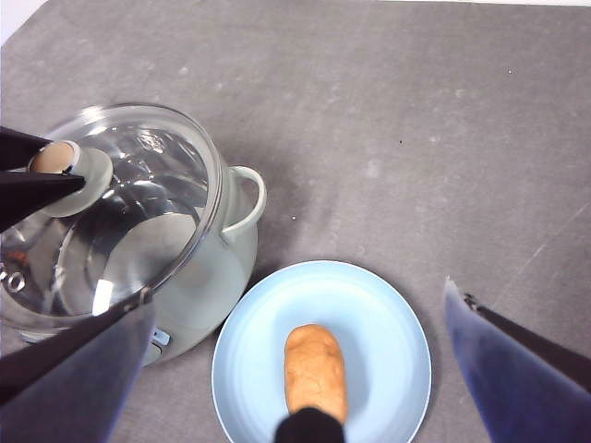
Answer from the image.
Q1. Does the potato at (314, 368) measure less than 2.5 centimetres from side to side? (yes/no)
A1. No.

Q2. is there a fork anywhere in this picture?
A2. no, there isn't

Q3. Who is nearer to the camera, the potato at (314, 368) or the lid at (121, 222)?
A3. The potato.

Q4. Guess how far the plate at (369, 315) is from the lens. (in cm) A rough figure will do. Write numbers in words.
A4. Forty-one centimetres.

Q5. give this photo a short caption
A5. gripper holding a glass pot lid by its knob

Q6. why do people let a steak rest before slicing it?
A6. so it keeps more of its juices

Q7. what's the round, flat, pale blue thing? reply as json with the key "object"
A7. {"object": "plate"}

